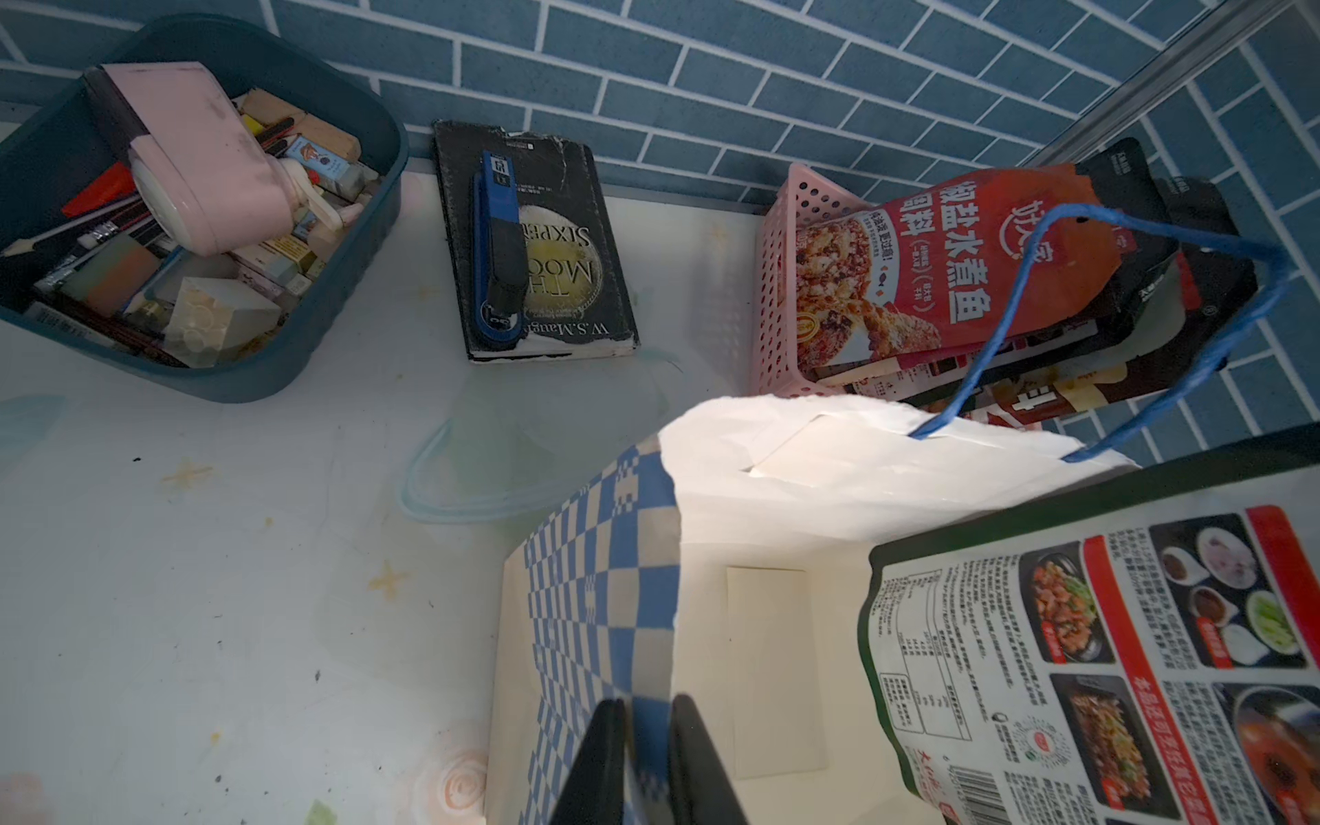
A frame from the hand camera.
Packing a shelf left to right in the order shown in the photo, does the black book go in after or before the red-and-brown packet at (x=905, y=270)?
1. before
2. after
1. before
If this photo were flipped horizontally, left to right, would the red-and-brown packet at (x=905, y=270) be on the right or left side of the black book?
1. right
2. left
2. left
